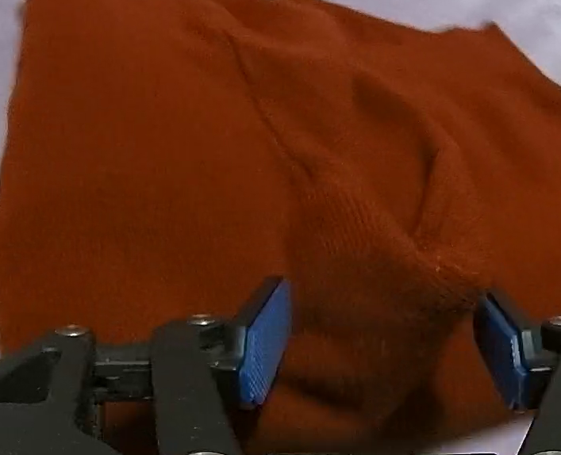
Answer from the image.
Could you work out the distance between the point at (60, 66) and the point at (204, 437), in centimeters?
17 centimeters
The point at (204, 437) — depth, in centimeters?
7 centimeters
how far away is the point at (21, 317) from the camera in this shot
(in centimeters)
15 centimeters
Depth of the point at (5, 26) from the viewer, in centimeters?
28 centimeters
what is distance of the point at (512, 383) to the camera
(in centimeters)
10 centimeters
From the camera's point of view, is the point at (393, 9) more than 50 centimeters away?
no
